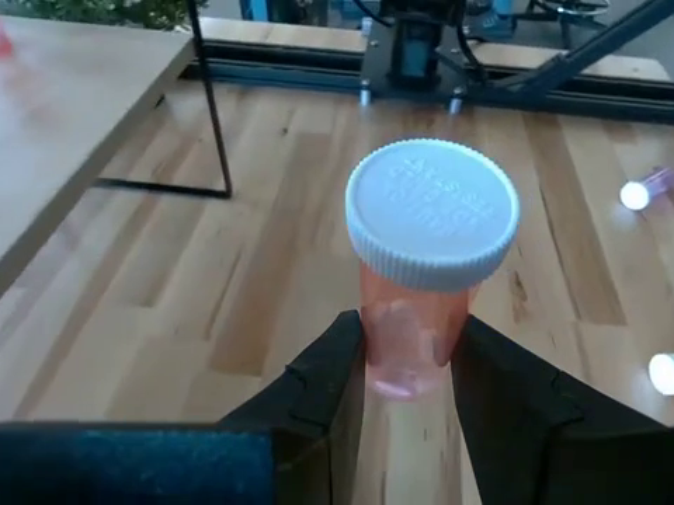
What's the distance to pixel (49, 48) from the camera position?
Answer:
305 mm
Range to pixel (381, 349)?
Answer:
93 mm
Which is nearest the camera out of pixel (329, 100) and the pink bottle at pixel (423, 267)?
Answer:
the pink bottle at pixel (423, 267)
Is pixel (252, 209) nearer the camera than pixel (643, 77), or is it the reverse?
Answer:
pixel (252, 209)
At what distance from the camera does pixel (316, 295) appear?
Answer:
355 mm
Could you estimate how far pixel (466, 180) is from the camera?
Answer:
72 mm
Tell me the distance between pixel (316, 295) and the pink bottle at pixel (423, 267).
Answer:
294 mm
